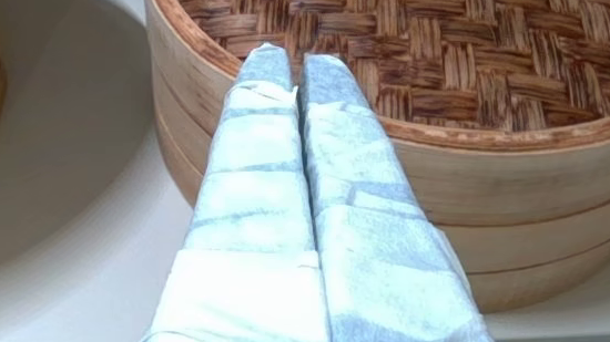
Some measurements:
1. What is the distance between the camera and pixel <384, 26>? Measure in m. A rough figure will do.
0.32 metres.
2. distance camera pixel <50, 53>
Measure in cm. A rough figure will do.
That's 46 centimetres.
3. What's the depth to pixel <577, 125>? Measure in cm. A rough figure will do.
Depth: 29 centimetres.
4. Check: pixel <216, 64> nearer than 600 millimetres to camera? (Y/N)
Y.
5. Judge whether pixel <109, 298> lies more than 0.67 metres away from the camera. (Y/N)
N.
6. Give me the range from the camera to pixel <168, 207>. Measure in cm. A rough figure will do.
It's roughly 38 centimetres from the lens.
